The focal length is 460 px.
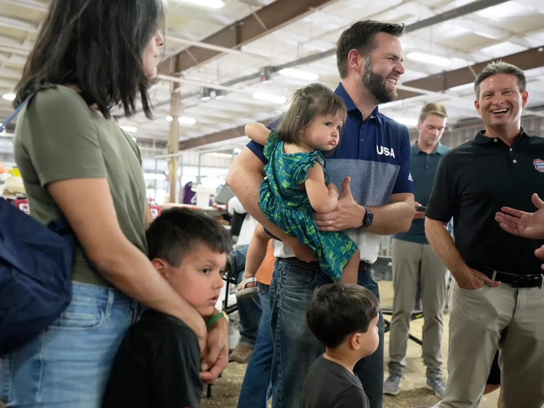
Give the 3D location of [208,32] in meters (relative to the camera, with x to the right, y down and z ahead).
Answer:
(-1.26, -3.39, 9.14)

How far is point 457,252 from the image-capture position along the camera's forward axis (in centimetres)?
229

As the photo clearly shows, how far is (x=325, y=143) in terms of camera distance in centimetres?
157

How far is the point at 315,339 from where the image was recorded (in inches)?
64.1

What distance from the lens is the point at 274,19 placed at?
293 inches

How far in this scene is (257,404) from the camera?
210cm

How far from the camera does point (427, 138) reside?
3680mm

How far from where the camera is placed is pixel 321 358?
1.61 m

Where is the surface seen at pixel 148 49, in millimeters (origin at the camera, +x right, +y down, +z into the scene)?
(-282, -354, 1054)

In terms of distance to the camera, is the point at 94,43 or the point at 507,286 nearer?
the point at 94,43

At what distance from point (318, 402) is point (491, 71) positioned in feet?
6.00

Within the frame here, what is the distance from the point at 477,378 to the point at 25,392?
6.56 ft

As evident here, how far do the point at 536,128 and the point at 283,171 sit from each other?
46.8 ft

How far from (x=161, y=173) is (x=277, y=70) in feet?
50.1

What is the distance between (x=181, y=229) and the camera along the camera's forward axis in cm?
110

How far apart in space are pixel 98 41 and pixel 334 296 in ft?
3.55

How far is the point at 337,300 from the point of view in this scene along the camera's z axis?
1.60 m

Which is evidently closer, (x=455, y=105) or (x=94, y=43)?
(x=94, y=43)

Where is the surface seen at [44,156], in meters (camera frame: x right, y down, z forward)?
(-0.43, -0.09, 0.87)

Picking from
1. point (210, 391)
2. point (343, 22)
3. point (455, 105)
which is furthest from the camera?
point (455, 105)

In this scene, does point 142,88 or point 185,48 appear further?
point 185,48

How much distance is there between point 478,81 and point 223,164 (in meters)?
21.1

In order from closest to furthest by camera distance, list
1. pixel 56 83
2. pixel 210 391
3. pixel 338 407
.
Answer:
pixel 56 83 < pixel 338 407 < pixel 210 391
